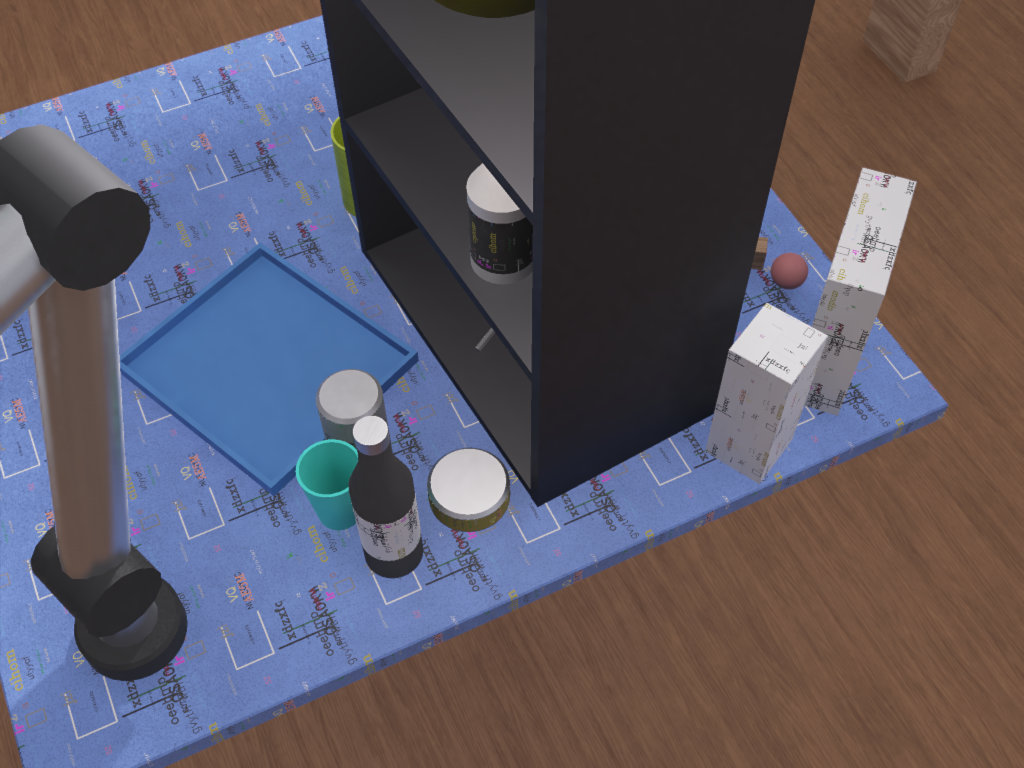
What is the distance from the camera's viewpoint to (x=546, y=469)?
1216 millimetres

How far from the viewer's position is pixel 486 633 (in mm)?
1916

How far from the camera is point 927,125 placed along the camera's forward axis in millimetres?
2543

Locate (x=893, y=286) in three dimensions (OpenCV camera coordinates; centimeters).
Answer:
(71.8, -18.4, 230.2)

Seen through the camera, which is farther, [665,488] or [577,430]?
[665,488]

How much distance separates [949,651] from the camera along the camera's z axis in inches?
74.55

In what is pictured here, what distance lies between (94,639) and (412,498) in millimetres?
332

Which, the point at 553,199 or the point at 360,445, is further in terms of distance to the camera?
the point at 360,445

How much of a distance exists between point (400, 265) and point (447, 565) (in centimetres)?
38.7

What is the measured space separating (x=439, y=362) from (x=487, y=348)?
56mm

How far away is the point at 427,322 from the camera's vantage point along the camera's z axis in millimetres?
1390

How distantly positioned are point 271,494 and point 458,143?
1.357 ft

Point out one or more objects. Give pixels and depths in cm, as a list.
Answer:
- can [468, 489]: 124.3 cm
- box [857, 282]: 116.5 cm

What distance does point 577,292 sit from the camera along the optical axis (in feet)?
3.29

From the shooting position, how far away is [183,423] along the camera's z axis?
4.364 ft

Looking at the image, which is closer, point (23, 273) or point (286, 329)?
point (23, 273)

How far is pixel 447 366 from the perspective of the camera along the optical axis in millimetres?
1355

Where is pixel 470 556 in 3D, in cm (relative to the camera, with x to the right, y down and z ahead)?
(-4.2, 17.5, 123.9)
